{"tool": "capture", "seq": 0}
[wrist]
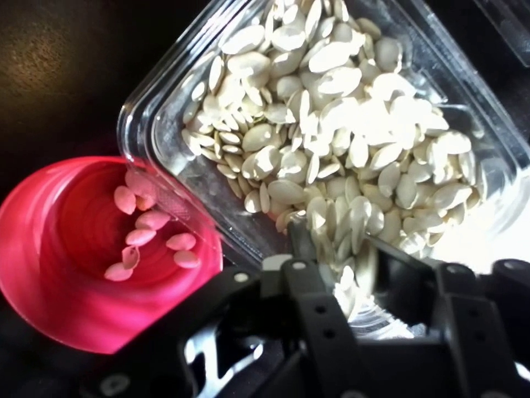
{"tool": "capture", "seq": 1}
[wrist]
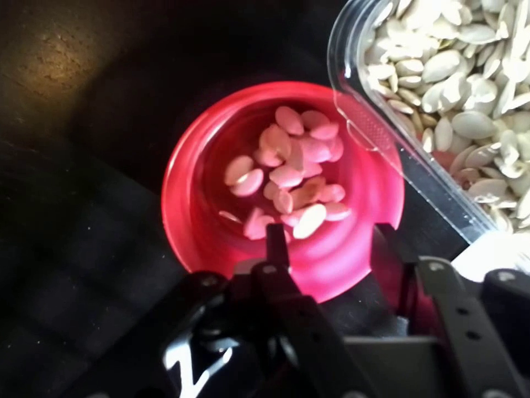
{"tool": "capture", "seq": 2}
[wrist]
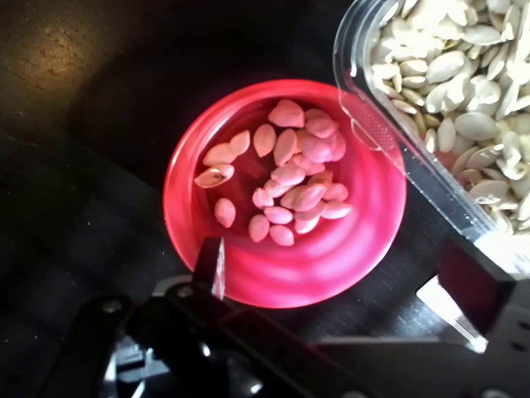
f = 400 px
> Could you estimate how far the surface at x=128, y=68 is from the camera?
22.2 centimeters
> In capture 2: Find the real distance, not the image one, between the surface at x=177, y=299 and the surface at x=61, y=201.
16.8 centimeters
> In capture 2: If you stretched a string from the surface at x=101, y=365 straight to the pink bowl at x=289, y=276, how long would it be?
16.6 centimeters
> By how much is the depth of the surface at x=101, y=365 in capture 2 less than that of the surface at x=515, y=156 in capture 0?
12.2 centimeters
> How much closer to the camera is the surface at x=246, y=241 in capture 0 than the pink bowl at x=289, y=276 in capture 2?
3.4 centimeters
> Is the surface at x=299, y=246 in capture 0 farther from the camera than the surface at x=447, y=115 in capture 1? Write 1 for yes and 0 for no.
0
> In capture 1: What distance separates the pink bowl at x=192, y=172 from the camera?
22.9 centimeters
